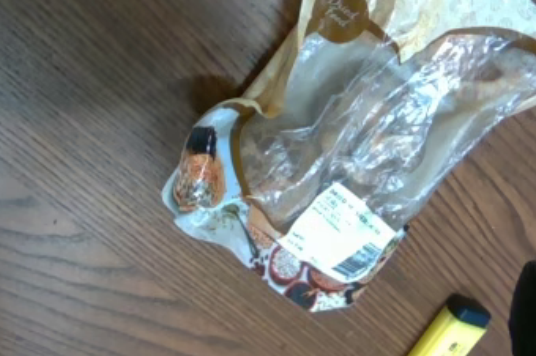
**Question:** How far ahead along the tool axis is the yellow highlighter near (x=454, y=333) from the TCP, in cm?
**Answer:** Approximately 12.8 centimeters

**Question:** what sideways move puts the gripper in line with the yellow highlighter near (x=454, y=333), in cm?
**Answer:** Right: 13.1 centimeters

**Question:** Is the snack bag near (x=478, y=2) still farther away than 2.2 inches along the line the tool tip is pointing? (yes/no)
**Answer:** Yes

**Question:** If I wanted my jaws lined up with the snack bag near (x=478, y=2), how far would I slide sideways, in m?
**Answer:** Right: 0.099 meters

